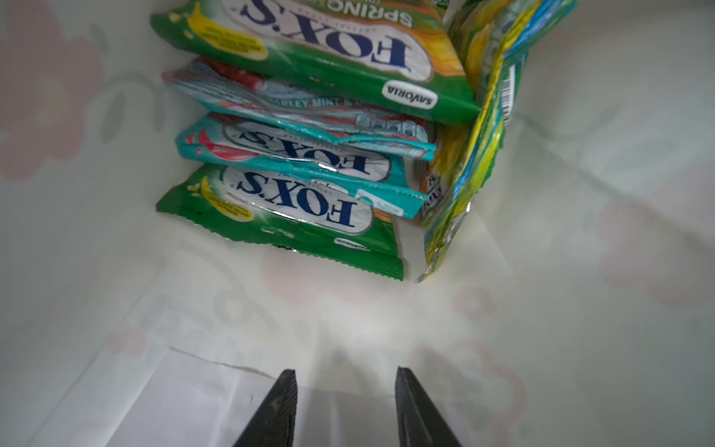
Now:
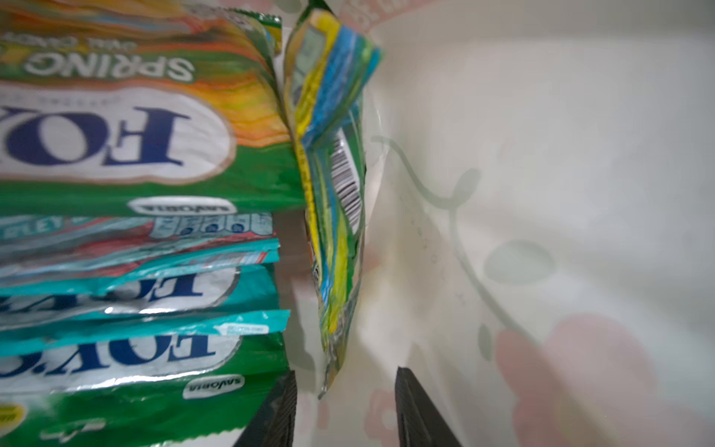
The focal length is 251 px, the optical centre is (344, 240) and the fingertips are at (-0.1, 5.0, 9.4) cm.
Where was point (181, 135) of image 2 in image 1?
[408, 56]
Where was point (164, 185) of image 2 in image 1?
[405, 77]
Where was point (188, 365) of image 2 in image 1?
[337, 226]
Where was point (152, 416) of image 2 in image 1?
[318, 244]
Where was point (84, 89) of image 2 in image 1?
[355, 22]
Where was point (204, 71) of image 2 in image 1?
[416, 23]
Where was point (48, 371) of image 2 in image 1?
[266, 198]
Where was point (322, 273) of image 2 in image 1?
[465, 167]
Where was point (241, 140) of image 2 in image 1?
[436, 69]
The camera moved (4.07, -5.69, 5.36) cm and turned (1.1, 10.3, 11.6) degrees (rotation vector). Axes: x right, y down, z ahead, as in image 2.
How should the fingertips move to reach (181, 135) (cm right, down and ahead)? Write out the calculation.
In image 1: (408, 56)
Lens distortion: small
Without the rotation = (408, 56) rotated by (-1.1, -10.3, -11.6) degrees = (325, 62)
Disparity in x = 325 - 181 = 144 px
Pixels from centre = 325 - 344 = -19 px
Depth = (focal length * move right - pixels from centre * move ahead) / disparity = (251 * 4.07 - (-19) * 5.36) / 144 = (1021.57 - (-101.84)) / 144 = 1123.41 / 144 = 7.8 cm
Right of the camera: about -5.1 cm
Down from the camera: about -3.1 cm
Offset = (right, down, depth) - fingertips = (-5.1, -3.1, 7.8) - (-0.1, 5.0, 9.4) = (-5.0, -8.1, -1.6) cm
Would the fingertips close on that exact spot? no
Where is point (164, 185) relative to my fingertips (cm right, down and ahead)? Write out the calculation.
In image 1: (405, 77)
Lens distortion: small
Without the rotation = (405, 77) rotated by (-1.1, -10.3, -11.6) degrees = (326, 82)
Disparity in x = 326 - 164 = 162 px
Pixels from centre = 326 - 344 = -18 px
Depth = (focal length * move right - pixels from centre * move ahead) / disparity = (251 * 4.07 - (-18) * 5.36) / 162 = (1021.57 - (-96.48)) / 162 = 1118.05 / 162 = 6.9 cm
Right of the camera = (x - centre x) * depth / focal length = (164 - 344) * 6.9 / 251 = -4.9 cm
Down from the camera = (y - centre y) * depth / focal length = (185 - 240) * 6.9 / 251 = -1.5 cm
Offset = (right, down, depth) - fingertips = (-4.9, -1.5, 6.9) - (-0.1, 5.0, 9.4) = (-4.8, -6.5, -2.5) cm
Would the fingertips close on that exact spot? no
